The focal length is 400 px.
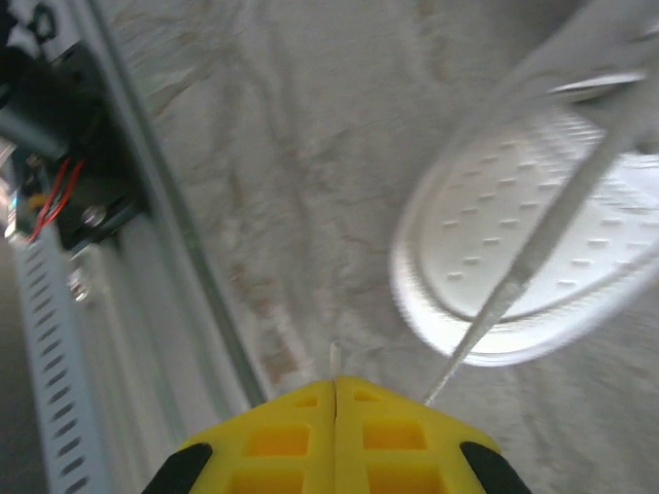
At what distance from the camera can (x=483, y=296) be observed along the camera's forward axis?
0.439 feet

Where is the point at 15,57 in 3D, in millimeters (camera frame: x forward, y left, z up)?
(245, 193, 117)

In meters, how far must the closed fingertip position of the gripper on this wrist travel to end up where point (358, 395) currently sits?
0.014

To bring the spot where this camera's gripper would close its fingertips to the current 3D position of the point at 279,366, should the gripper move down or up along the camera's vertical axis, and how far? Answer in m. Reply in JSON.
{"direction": "down", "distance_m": 0.025}

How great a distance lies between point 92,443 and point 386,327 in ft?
0.592

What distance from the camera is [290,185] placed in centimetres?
23.5

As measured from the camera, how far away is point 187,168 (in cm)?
26.8

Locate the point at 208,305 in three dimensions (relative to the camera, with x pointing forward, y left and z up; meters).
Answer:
(0.228, 0.069, -0.033)

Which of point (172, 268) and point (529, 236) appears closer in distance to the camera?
point (529, 236)

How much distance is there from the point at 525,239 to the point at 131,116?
296 mm

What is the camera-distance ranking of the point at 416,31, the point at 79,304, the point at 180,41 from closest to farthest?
the point at 416,31, the point at 79,304, the point at 180,41

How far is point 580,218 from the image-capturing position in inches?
5.08

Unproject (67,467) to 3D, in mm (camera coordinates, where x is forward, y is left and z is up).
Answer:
(226, 149, -125)

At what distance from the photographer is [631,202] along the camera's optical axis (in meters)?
0.124

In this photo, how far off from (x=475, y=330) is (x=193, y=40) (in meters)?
0.301

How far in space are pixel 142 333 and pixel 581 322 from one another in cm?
22.3

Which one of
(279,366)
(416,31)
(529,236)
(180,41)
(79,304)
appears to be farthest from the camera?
(180,41)

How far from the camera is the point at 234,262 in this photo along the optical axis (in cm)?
23.2

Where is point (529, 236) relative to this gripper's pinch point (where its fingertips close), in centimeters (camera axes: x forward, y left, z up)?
(3.8, -6.4, 3.9)

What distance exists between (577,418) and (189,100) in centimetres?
29.5

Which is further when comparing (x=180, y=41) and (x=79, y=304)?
(x=180, y=41)

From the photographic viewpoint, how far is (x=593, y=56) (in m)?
0.129

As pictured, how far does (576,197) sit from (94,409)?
264 millimetres

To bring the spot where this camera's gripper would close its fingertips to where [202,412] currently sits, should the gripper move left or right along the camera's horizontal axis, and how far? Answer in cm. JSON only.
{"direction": "left", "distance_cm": 6.8}

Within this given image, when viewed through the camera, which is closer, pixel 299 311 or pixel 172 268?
pixel 299 311

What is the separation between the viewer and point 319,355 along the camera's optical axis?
0.197 metres

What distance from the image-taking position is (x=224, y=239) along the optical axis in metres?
0.239
